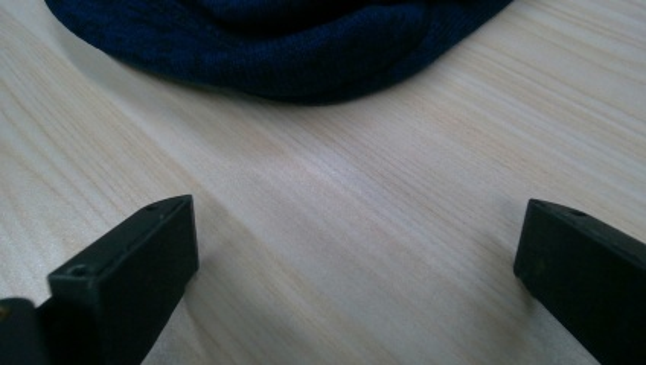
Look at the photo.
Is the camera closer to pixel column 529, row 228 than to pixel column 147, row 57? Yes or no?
Yes.
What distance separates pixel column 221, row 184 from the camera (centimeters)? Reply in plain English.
In camera coordinates, pixel column 221, row 184 has a depth of 11.9 cm.
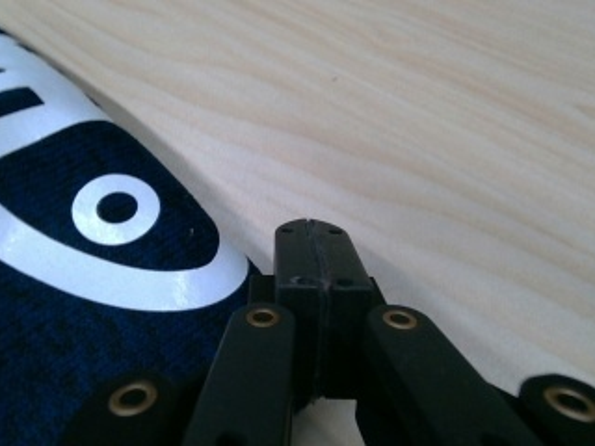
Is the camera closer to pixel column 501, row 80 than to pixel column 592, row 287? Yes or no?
No.
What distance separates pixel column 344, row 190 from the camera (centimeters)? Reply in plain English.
In camera coordinates, pixel column 344, row 190 has a depth of 14.0 cm.
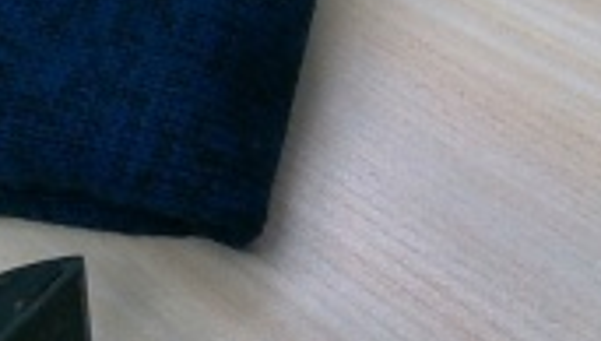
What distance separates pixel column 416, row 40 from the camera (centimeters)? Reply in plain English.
In camera coordinates, pixel column 416, row 40 has a depth of 13.6 cm.
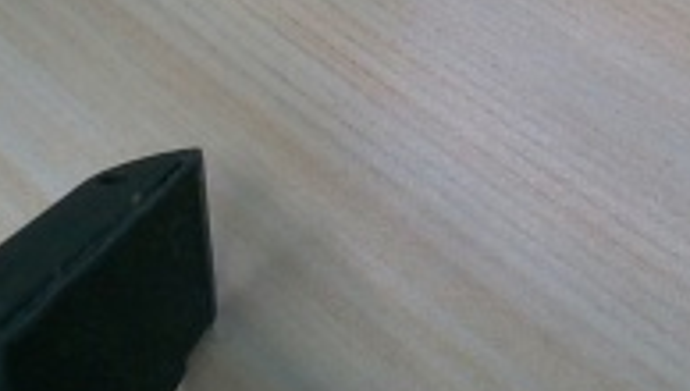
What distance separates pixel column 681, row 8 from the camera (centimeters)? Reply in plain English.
In camera coordinates, pixel column 681, row 8 has a depth of 11.7 cm.
